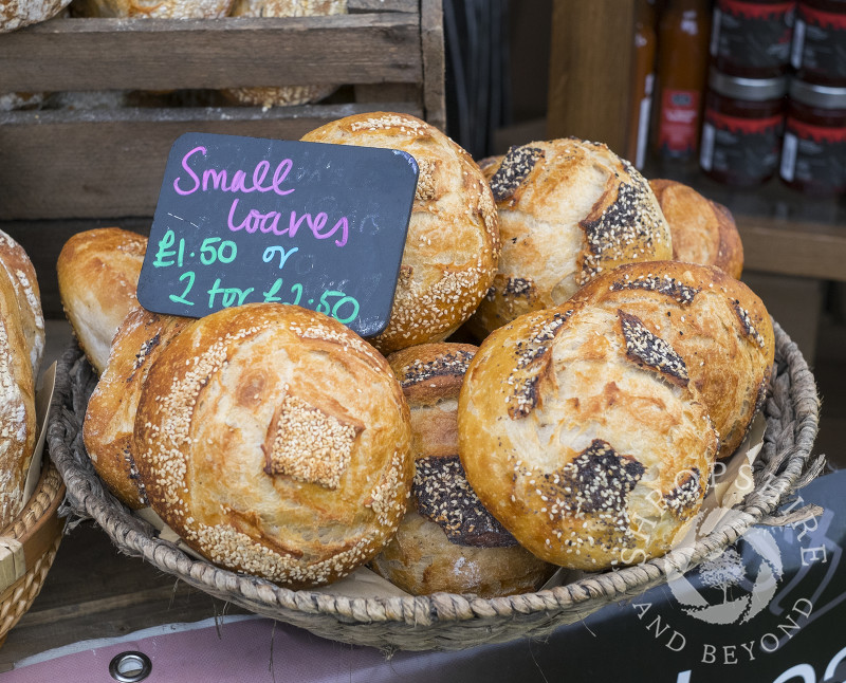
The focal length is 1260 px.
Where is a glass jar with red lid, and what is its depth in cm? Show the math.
Pixel: (742, 128)
Opposite edges: (734, 185), (750, 78)
Size in the image = √((750 − 734)² + (185 − 78)²) = 108 px
True size ≈ 9.4 cm
Depth = focal length × true size ÷ size in the image = 1260 × 9.4 ÷ 108 = 109.7 cm
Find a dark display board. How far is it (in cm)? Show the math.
Pixel: (279, 228)
Opposite edges: (150, 233), (406, 224)
Size in the image = √((406 − 150)² + (233 − 224)²) = 256 px
True size ≈ 14.1 cm
Depth = focal length × true size ÷ size in the image = 1260 × 14.1 ÷ 256 = 69.4 cm
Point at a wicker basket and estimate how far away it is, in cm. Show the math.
Pixel: (444, 610)
Opposite edges: (79, 515), (820, 467)
Size in the image = √((820 − 79)² + (515 − 467)²) = 743 px
True size ≈ 35.6 cm
Depth = focal length × true size ÷ size in the image = 1260 × 35.6 ÷ 743 = 60.4 cm
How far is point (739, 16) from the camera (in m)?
1.045
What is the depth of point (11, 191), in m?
0.869
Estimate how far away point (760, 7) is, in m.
1.039
